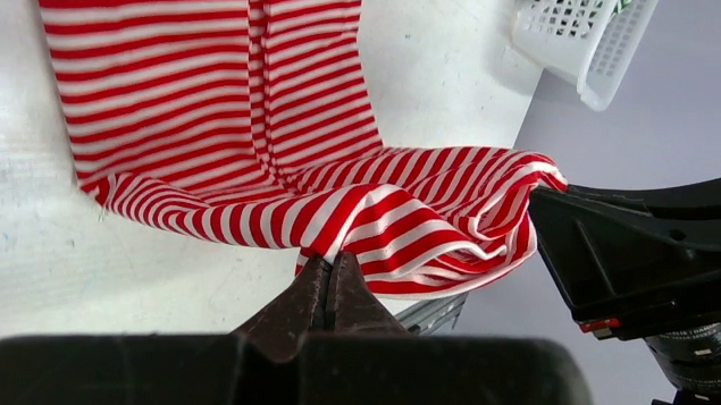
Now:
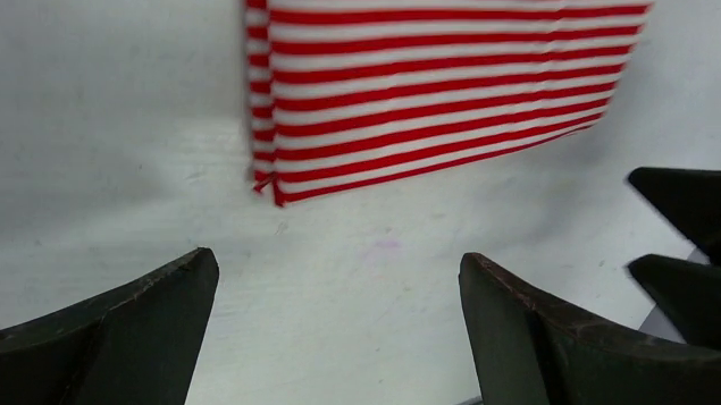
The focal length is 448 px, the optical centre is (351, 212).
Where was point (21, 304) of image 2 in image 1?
out of view
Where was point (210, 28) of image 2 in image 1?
out of view
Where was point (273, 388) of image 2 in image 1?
hidden
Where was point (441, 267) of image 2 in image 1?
hidden
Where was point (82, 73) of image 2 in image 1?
out of view
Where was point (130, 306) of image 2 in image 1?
on the gripper
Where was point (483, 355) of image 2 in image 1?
on the gripper
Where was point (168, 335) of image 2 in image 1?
on the gripper
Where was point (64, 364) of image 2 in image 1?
on the gripper
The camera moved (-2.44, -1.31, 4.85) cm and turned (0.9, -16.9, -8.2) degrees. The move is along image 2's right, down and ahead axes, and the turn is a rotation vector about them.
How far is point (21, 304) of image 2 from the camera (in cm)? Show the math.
Same point in image 1: out of view, so can't triangulate
Depth ~ 16.0 cm
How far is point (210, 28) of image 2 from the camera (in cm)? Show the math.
Same point in image 1: out of view, so can't triangulate
Depth ~ 14.8 cm
